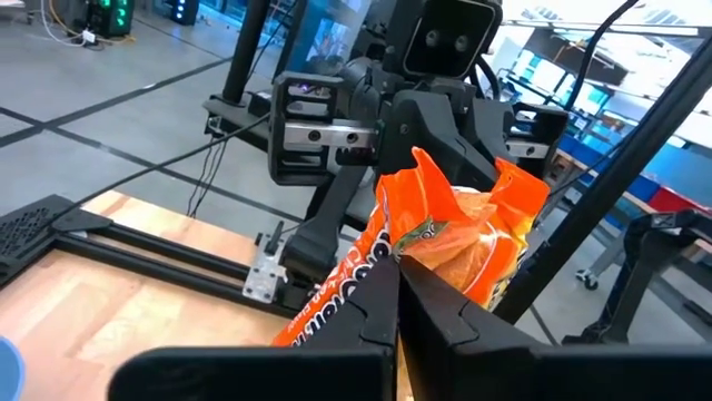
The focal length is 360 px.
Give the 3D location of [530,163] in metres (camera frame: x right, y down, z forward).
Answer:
(0.115, -0.027, 0.240)

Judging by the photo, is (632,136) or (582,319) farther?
(582,319)

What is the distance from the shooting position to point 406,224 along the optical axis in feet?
0.350

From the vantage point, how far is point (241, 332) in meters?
0.545

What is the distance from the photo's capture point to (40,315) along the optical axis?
0.440 meters

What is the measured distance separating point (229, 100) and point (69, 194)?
4.579 feet

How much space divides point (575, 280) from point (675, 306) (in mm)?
799

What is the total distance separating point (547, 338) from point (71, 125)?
3.504 metres

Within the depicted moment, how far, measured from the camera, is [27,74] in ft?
8.256

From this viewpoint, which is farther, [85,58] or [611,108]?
[611,108]

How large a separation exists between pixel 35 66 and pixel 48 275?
3.136 meters

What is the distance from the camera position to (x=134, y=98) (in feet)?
9.547

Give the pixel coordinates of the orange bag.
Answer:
(446,241)

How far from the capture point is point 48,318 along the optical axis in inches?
17.44

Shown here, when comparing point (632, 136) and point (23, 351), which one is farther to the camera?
point (632, 136)

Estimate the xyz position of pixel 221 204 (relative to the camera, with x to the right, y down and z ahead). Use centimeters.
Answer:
(-86.6, 0.1, 227.7)

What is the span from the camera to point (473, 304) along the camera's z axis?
72mm

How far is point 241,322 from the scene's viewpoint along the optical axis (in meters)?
0.561
